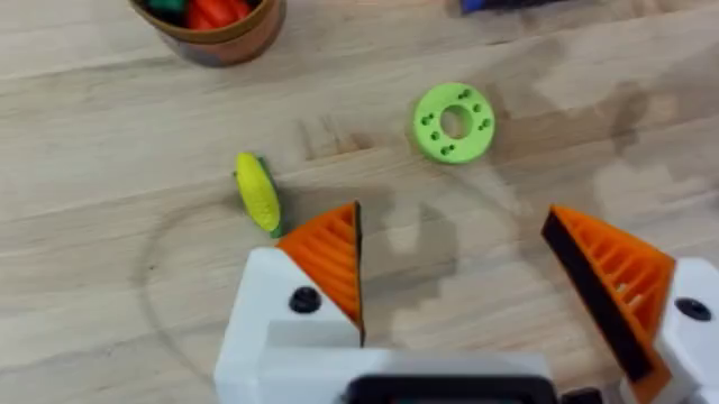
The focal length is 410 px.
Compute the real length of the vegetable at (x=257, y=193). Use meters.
Best guess, 0.088 m.
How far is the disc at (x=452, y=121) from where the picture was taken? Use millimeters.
Its depth is about 459 mm.
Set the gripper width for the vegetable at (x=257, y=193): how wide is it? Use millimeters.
I'd put it at 35 mm.
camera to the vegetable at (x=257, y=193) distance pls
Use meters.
The camera is 0.400 m from the vegetable at (x=257, y=193).
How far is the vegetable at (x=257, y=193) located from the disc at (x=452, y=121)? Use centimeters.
It's about 22.8 cm.
